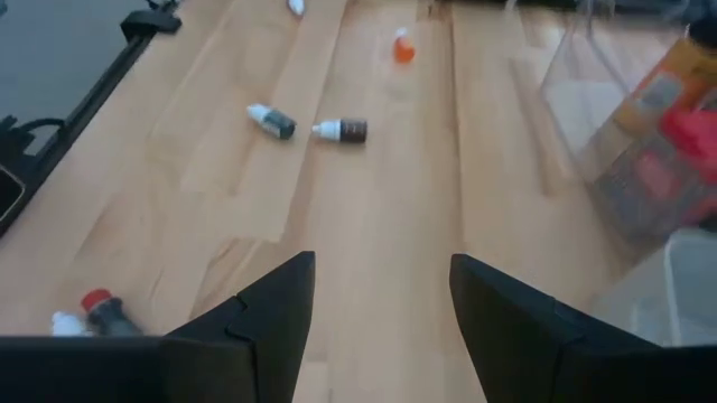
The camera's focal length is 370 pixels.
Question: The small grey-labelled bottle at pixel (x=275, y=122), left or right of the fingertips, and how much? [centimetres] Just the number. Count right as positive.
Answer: -8.1

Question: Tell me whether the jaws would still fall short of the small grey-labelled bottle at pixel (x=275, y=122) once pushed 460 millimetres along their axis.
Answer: no

